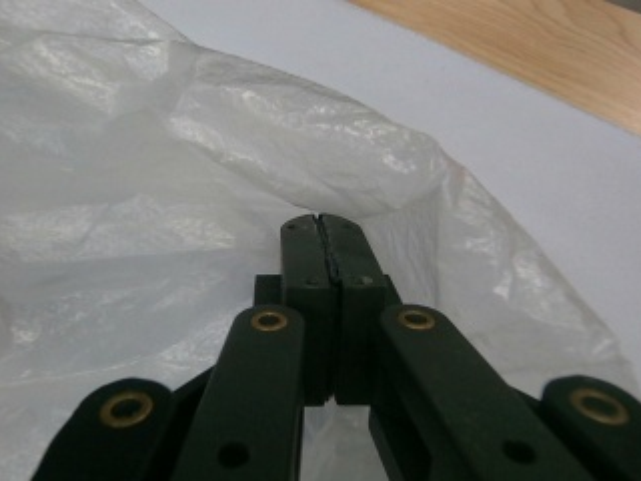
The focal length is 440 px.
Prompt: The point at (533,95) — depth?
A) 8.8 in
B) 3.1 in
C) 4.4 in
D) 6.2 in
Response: D

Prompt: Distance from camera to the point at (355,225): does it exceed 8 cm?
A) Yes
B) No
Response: A

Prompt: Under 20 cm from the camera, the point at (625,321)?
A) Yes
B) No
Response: A

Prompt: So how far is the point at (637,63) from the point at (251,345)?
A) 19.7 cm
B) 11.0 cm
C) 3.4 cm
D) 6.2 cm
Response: A

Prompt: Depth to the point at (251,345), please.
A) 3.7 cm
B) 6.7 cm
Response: B

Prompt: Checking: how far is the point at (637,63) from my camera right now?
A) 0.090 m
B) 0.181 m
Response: B

